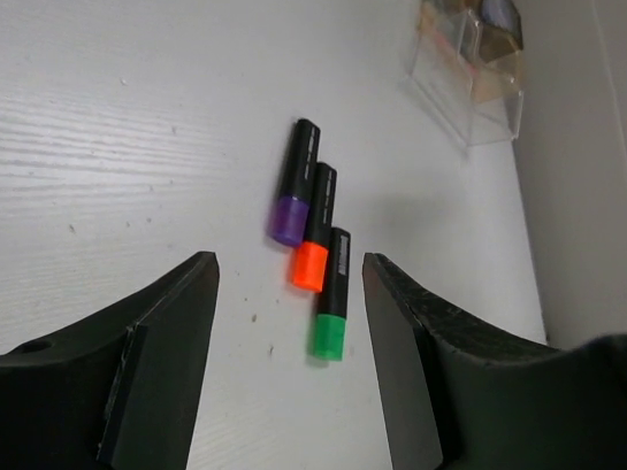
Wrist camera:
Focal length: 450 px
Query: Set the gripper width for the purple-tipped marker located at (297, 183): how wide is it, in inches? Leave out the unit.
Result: 0.9
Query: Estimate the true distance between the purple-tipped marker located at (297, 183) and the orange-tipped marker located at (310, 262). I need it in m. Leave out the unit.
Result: 0.060
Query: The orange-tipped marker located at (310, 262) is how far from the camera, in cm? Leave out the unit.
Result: 33.8
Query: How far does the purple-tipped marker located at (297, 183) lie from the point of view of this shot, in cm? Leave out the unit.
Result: 34.0
